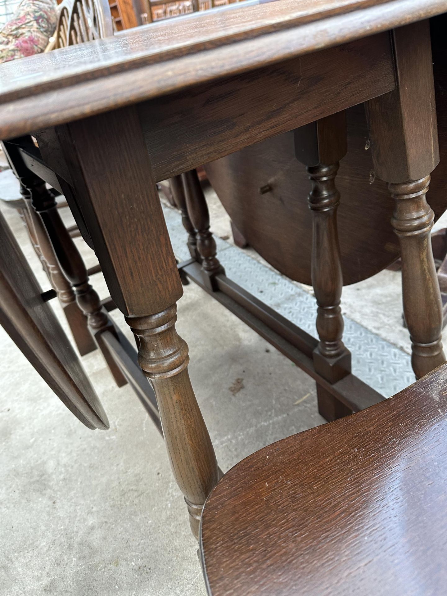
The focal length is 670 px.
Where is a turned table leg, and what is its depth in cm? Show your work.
Pixel: (143, 280)
Edge pixels: (96, 116), (197, 536)
Size in the image = sqrt((197 - 96)^2 + (536 - 116)^2) = 432 px
Physical size ≈ 44.0 cm
Distance = focal length * physical size / size in the image = 670 * 44.0 / 432 = 68.2 cm
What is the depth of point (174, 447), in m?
0.80
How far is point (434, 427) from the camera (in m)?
0.67
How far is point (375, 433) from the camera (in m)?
0.68
